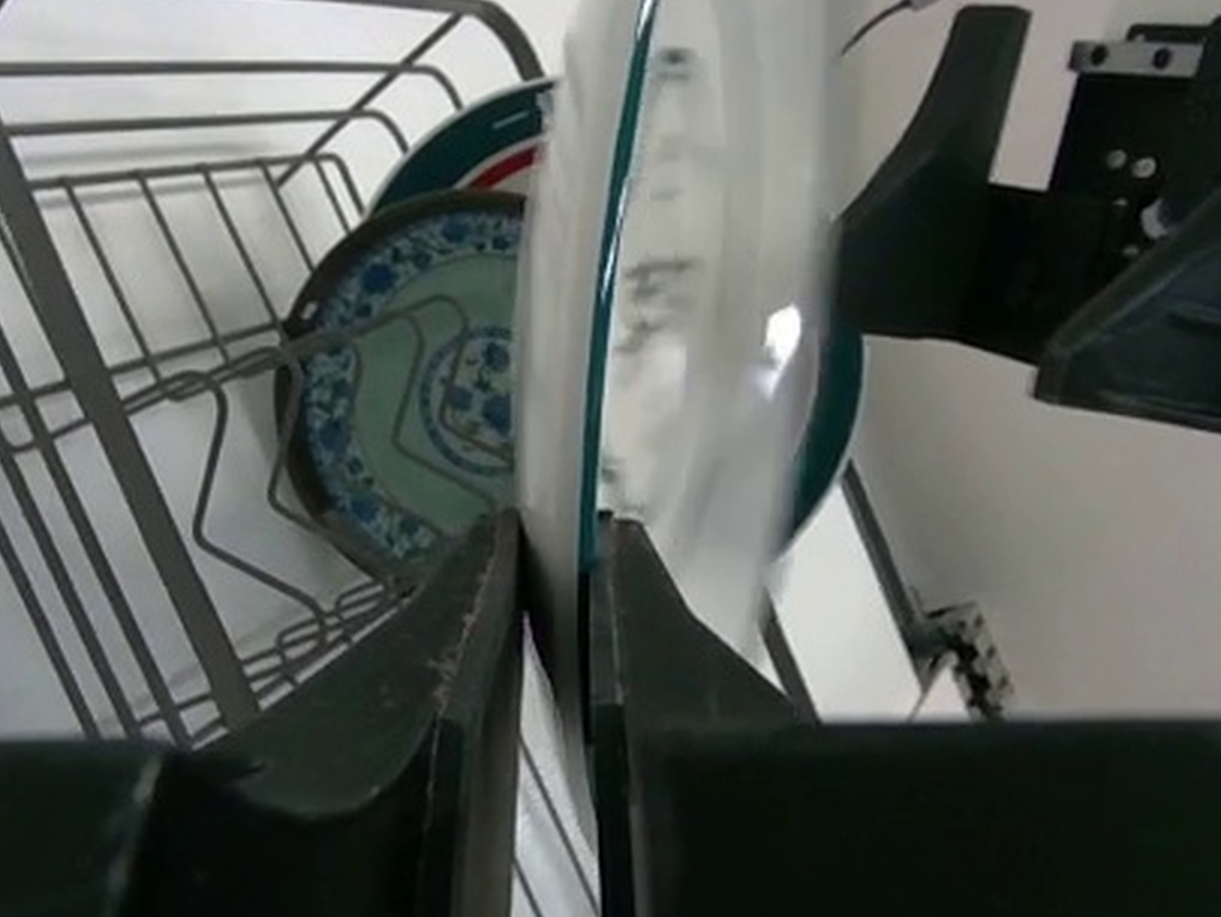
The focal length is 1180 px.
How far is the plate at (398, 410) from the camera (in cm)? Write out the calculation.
True size ≈ 13.7 cm
Edge pixels: (390, 573), (403, 203)
Apparent size = √((403 − 390)² + (573 − 203)²) = 370 px
Distance from the camera = focal length × true size / apparent size = 1180 × 13.7 / 370 = 43.7 cm
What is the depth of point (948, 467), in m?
1.077
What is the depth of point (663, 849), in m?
0.033
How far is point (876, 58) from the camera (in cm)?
105.7
